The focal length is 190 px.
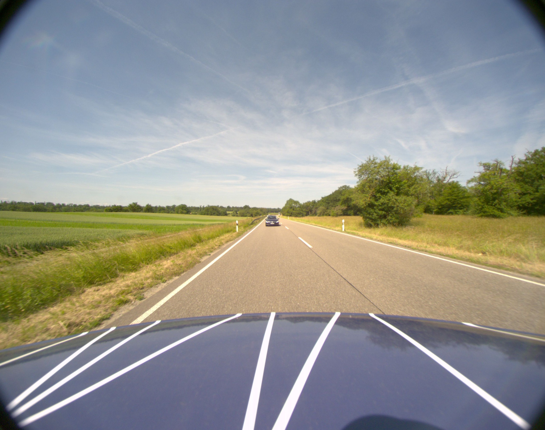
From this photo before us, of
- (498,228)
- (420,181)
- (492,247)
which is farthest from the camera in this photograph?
(420,181)

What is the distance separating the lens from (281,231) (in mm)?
18638

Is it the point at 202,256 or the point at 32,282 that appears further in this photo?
the point at 202,256

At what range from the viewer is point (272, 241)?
38.6 feet

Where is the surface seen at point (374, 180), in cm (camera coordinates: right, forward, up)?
(1140, 2165, 415)

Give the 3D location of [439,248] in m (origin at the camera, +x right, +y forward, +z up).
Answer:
(8.03, 9.27, -1.54)

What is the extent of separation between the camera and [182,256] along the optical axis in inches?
334

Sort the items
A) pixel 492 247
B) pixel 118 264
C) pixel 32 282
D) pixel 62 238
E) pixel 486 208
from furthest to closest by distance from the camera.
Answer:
pixel 486 208, pixel 62 238, pixel 492 247, pixel 118 264, pixel 32 282

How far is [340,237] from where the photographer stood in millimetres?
13355

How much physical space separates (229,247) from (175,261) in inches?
122

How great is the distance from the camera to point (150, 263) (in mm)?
6904

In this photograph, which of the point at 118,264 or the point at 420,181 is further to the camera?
the point at 420,181

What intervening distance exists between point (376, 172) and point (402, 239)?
11.6 meters

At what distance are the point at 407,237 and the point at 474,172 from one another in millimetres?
41930

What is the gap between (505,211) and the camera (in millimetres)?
28123

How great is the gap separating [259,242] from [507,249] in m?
10.3

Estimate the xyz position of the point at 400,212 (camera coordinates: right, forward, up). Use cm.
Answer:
(1395, 2112, 50)

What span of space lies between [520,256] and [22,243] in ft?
74.7

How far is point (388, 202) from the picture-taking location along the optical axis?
20.3m

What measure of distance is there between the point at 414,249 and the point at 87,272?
11894 millimetres

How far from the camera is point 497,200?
28227mm

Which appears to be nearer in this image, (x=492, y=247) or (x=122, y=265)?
(x=122, y=265)

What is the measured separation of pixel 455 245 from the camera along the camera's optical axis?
877 cm
